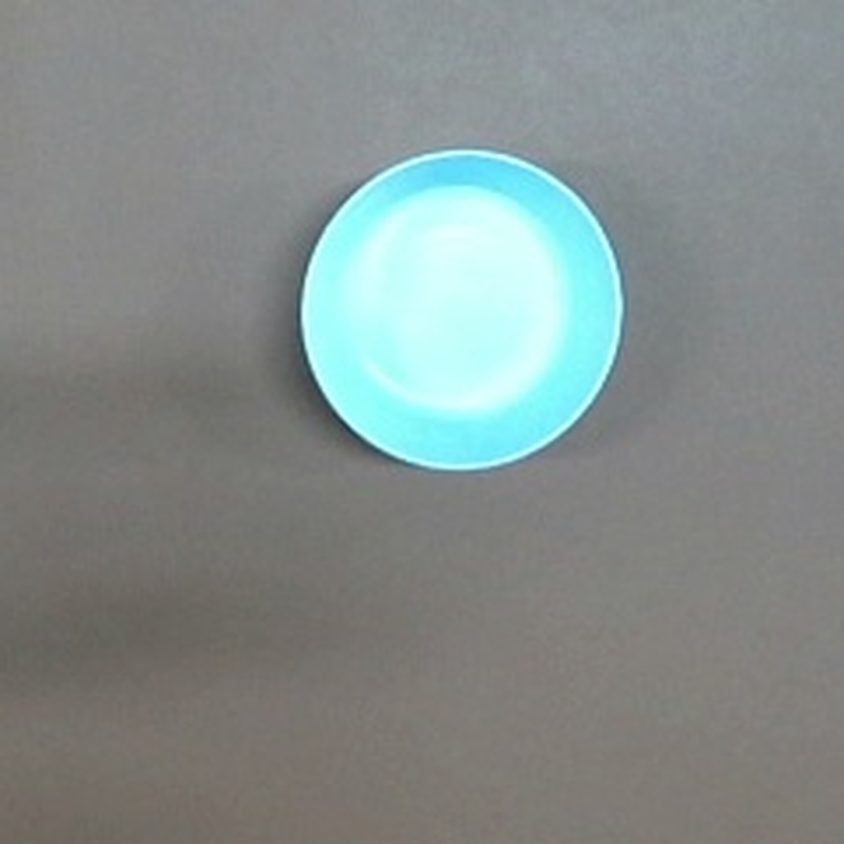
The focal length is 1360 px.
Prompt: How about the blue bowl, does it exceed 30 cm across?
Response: no

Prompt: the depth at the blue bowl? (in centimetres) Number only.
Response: 54.5

